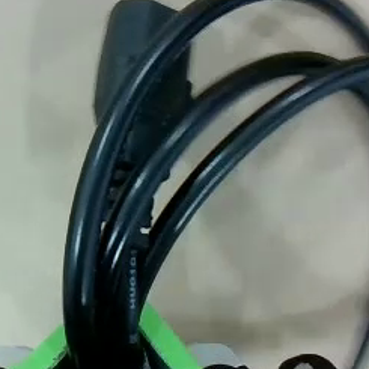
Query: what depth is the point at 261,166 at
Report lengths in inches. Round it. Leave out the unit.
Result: 7
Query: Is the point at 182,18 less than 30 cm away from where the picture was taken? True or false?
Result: True.
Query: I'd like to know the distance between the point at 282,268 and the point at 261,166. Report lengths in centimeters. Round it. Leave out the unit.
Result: 4
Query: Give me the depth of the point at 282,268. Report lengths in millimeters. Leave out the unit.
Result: 200
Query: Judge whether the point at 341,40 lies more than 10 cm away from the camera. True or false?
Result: True.
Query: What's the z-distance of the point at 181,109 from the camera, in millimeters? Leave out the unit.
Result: 140
